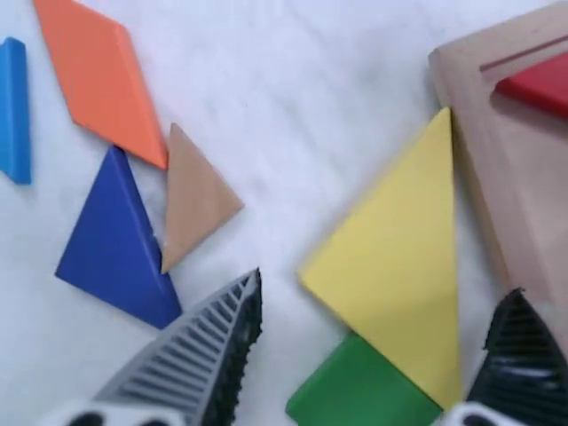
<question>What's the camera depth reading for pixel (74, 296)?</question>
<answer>About 14.0 cm.</answer>
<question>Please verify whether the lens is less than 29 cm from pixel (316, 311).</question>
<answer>Yes.</answer>
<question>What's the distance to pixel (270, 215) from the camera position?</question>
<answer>About 13.3 cm.</answer>
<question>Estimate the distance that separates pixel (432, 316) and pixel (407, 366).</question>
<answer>About 1.8 cm.</answer>
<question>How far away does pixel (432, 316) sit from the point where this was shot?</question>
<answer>About 12.9 cm.</answer>
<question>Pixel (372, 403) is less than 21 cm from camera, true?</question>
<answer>Yes.</answer>
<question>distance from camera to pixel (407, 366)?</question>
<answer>About 12.9 cm.</answer>
